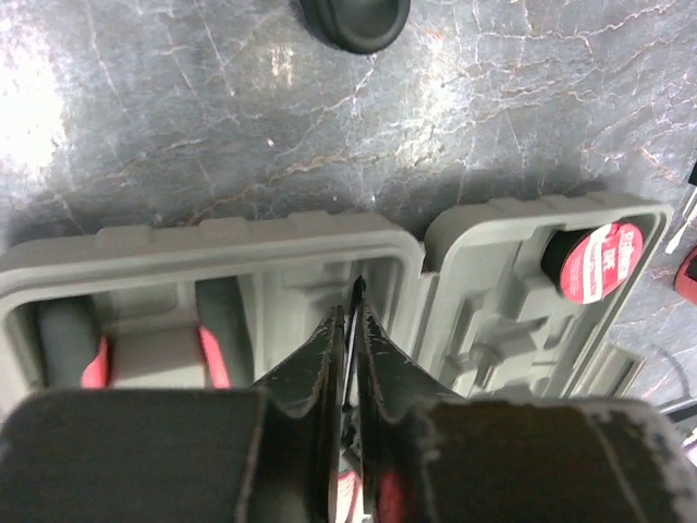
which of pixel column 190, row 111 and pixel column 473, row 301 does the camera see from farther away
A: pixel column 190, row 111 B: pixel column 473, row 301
B
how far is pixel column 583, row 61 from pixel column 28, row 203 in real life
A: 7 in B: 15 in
A
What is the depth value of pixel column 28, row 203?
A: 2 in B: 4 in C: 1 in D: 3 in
B
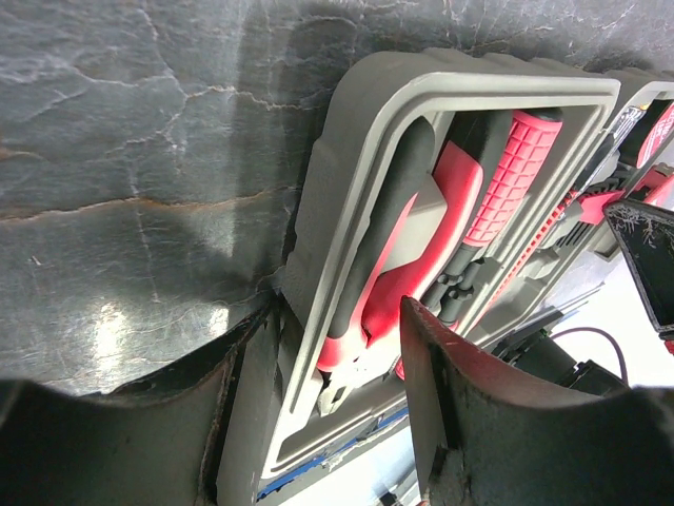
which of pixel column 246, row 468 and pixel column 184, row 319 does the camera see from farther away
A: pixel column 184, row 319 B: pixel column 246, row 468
A
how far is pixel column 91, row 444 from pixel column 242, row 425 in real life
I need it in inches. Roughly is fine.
2 in
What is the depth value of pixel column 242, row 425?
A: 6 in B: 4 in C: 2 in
B
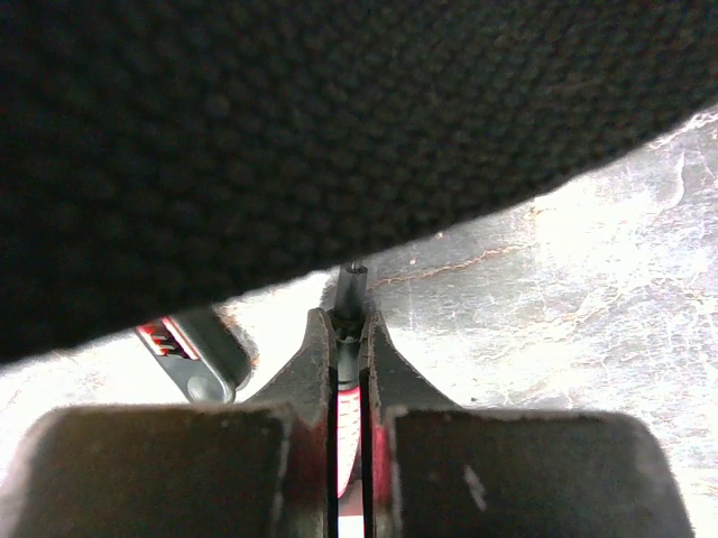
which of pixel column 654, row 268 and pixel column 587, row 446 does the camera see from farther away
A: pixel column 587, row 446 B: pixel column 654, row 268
B
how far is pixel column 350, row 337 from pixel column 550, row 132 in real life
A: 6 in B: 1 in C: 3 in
C
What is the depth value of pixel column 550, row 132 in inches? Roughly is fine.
5 in
